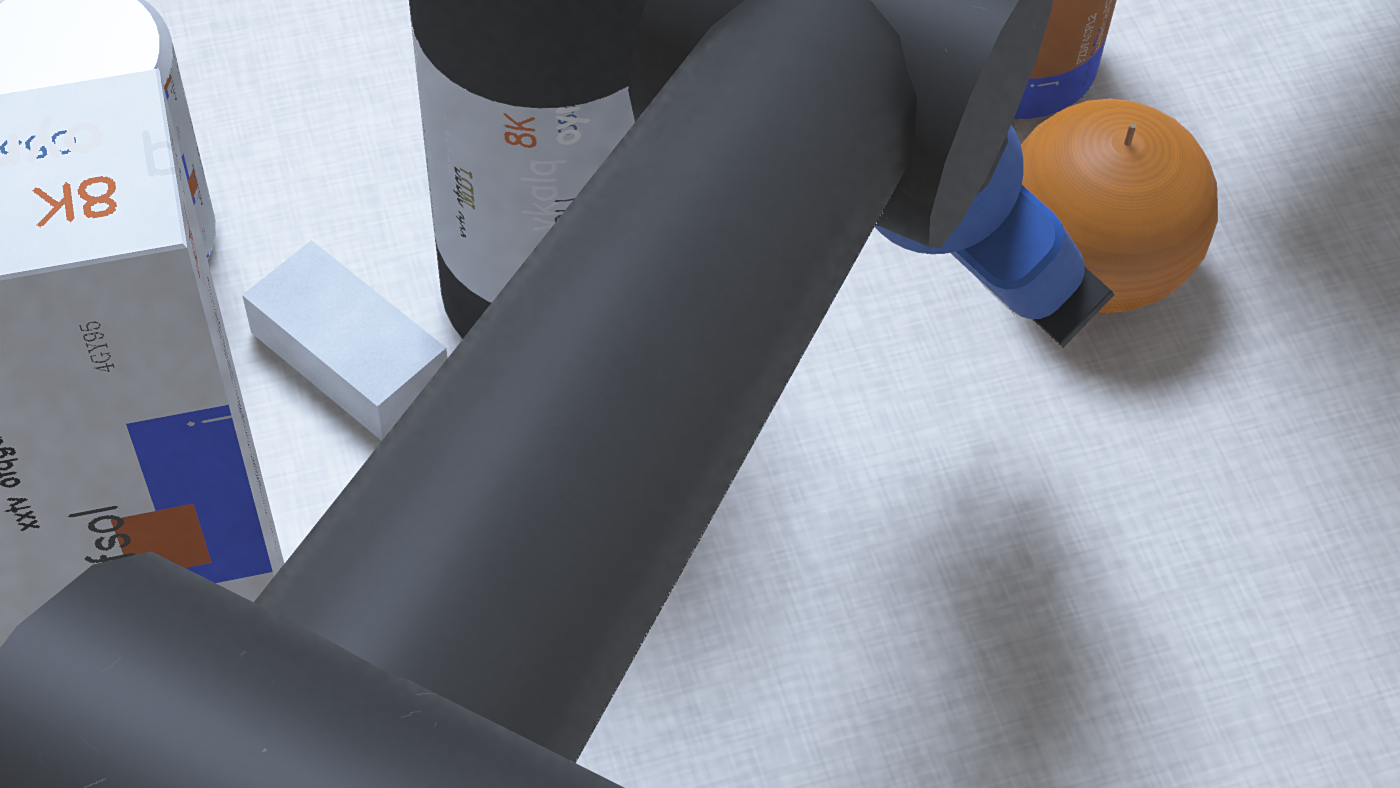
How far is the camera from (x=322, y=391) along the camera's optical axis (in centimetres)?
84.4

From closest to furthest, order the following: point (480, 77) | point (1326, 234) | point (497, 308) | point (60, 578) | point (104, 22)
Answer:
point (497, 308)
point (60, 578)
point (480, 77)
point (104, 22)
point (1326, 234)

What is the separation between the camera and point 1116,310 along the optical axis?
0.849 meters

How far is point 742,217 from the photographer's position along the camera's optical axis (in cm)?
45.7

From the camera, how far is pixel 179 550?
605 millimetres

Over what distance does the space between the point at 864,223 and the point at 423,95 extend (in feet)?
0.952

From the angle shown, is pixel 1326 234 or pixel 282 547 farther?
pixel 1326 234

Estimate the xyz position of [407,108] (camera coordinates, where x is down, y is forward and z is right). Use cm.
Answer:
(-11.6, 91.9, -11.8)

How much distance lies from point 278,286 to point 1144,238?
0.317m

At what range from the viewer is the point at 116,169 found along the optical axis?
51.0 cm

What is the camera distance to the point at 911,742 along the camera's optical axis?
2.542 feet

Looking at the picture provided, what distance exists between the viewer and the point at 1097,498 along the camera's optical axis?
2.722ft

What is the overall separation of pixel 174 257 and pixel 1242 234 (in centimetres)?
51.7

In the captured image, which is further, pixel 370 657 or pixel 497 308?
pixel 497 308

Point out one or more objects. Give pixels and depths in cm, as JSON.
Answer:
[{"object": "block", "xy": [343, 337], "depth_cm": 82.8}]

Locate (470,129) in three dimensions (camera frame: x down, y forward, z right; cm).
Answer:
(-8.6, 74.0, -7.5)

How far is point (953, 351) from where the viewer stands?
863mm

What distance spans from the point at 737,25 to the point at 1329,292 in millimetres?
430
